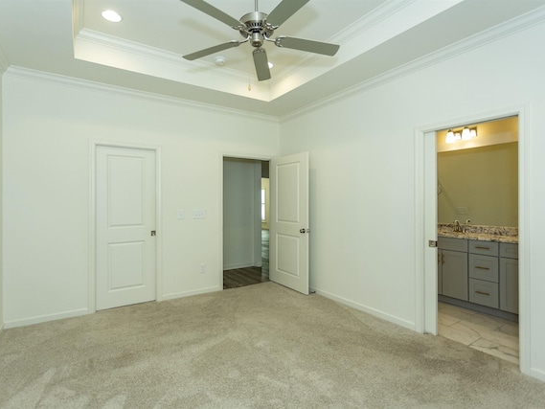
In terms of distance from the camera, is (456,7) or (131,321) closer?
(456,7)

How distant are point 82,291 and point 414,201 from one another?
3713 mm

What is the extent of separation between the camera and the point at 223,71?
3.74 meters

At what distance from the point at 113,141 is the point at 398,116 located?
10.6ft

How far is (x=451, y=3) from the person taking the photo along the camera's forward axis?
84.0 inches

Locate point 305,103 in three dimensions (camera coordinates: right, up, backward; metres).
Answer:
(0.45, 1.39, -4.19)

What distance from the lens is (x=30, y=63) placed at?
116 inches

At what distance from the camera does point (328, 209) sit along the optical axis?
402 centimetres

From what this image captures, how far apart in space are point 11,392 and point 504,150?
5.37m

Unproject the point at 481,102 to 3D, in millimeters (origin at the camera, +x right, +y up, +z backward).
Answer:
(1738, 853, -2542)

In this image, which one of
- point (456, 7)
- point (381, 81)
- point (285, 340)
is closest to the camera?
point (456, 7)

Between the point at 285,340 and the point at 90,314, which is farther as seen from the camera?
the point at 90,314

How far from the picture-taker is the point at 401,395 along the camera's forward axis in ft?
6.60

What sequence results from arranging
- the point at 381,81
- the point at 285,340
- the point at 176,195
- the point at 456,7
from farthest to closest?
the point at 176,195
the point at 381,81
the point at 285,340
the point at 456,7

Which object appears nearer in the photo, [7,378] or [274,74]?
[7,378]

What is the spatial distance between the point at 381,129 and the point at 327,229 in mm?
1428

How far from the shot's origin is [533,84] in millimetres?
2263

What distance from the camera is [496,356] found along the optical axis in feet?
8.29

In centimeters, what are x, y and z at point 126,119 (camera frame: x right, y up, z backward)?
(-178, 104, -367)

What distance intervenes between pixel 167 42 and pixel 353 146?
7.71 feet

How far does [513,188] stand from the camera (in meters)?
3.78

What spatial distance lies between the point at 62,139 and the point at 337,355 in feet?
11.6

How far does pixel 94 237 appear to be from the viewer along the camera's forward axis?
3.45 m
